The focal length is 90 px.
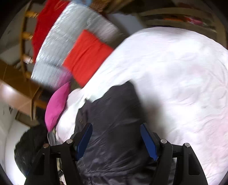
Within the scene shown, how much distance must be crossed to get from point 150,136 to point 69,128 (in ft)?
2.075

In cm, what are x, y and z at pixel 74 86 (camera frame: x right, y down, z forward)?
(-42.6, -13.8, 83.8)

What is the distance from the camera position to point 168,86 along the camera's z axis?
17.2 cm

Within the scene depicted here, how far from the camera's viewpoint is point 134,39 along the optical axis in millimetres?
378

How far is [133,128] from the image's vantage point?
0.522 feet

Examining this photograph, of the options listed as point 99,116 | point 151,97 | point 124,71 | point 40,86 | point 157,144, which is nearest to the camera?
point 157,144

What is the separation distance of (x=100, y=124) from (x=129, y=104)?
117 millimetres

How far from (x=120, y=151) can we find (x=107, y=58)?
0.517 m

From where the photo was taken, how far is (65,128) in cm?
57.5

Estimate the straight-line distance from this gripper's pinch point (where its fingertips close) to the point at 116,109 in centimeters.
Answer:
8.0

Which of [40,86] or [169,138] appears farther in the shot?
[40,86]

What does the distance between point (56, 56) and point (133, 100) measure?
866 mm

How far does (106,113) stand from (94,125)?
7.1 centimetres

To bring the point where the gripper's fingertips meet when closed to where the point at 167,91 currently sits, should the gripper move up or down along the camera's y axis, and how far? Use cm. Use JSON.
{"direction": "up", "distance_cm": 5.4}

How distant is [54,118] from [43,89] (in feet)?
1.859

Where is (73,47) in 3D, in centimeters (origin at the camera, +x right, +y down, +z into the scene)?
(-36.3, -45.5, 59.8)

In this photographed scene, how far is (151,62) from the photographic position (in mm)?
237

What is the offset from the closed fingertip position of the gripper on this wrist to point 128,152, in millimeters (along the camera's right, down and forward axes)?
(22, 61, 12)

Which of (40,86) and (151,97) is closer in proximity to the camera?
(151,97)

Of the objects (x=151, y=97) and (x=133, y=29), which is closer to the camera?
(x=151, y=97)

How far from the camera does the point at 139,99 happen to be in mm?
221

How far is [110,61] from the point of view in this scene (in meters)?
0.452

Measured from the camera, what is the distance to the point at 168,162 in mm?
43

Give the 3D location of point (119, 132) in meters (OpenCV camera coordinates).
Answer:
(0.008, 0.068, 0.176)

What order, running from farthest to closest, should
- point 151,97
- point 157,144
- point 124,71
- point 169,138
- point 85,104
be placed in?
point 85,104 > point 124,71 > point 151,97 > point 169,138 > point 157,144

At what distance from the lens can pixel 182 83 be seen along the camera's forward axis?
14.7 cm

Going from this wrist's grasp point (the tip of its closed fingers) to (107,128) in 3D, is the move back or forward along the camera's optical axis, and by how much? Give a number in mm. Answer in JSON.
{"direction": "forward", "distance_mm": 86}
